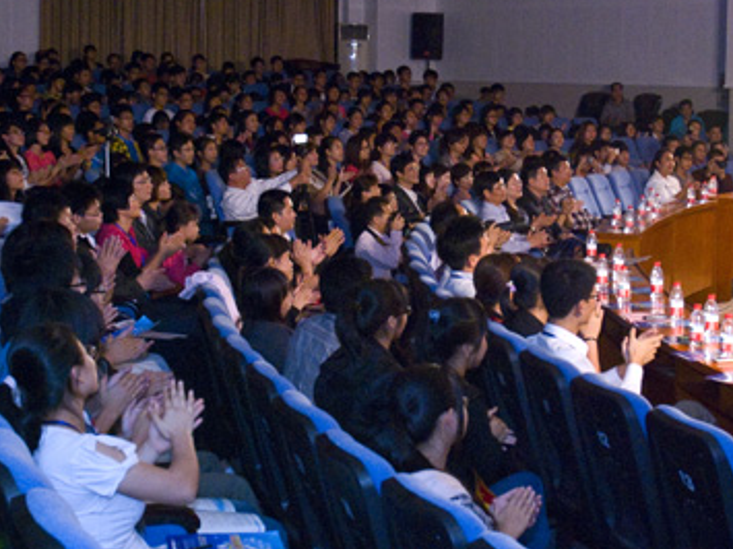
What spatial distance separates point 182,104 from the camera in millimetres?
13539

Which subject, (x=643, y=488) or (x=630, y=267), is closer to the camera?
(x=643, y=488)

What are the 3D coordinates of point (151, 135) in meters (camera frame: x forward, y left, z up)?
(10.11, 1.60, 1.04)

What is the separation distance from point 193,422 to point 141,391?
0.57 meters

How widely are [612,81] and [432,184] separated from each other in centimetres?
933

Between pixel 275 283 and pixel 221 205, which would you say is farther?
pixel 221 205

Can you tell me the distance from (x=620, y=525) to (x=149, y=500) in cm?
149

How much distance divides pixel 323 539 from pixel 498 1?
16.8 meters

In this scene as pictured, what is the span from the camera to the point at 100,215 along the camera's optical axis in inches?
260

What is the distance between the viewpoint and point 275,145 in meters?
9.69

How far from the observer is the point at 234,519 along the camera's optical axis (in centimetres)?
386

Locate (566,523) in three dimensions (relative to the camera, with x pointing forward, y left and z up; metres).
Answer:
(4.49, -0.68, -0.84)

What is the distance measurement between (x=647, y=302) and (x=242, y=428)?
123 inches

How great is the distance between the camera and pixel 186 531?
3658mm

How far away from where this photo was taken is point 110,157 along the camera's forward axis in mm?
10545

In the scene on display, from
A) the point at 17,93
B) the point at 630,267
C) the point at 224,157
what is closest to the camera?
the point at 630,267

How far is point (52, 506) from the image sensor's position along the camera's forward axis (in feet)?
8.65

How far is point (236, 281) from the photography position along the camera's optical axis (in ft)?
21.2

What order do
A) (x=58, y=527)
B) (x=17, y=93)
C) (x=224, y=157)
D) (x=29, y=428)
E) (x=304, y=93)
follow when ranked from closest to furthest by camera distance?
1. (x=58, y=527)
2. (x=29, y=428)
3. (x=224, y=157)
4. (x=17, y=93)
5. (x=304, y=93)

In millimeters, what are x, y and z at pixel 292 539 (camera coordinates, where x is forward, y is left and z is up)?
(4065, 223, -800)

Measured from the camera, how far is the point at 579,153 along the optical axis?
12.0 meters

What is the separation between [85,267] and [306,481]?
191 centimetres
